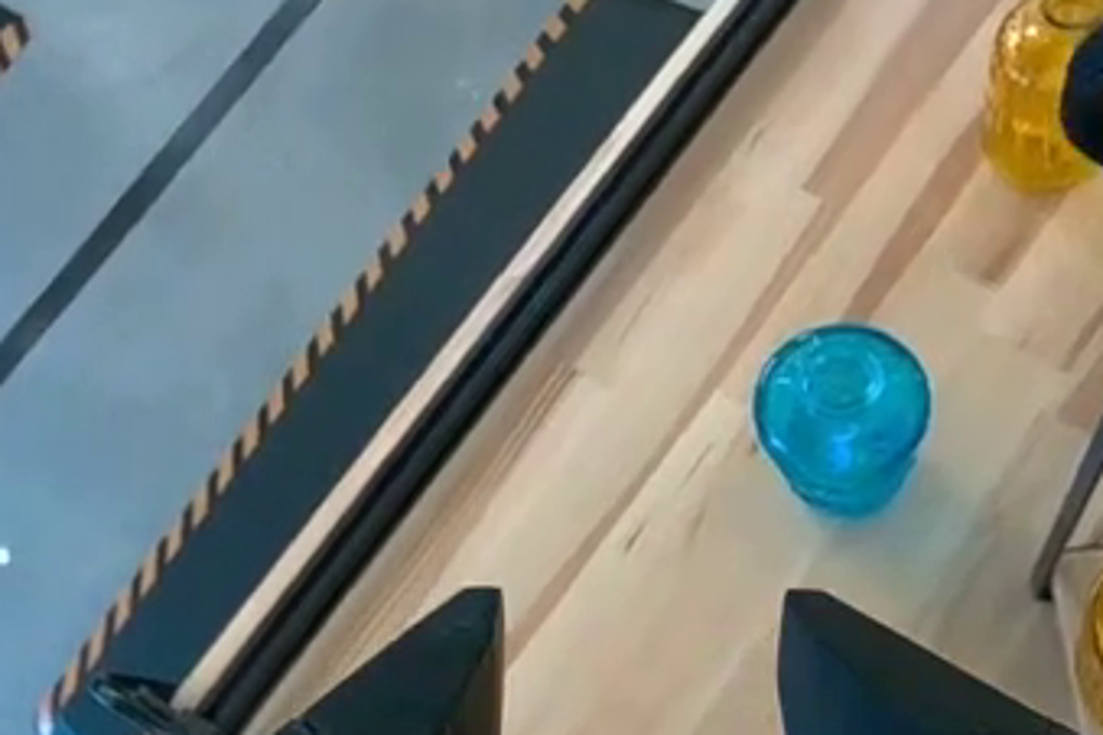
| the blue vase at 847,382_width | 6.5 centimetres |
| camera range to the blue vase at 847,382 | 41.4 centimetres |
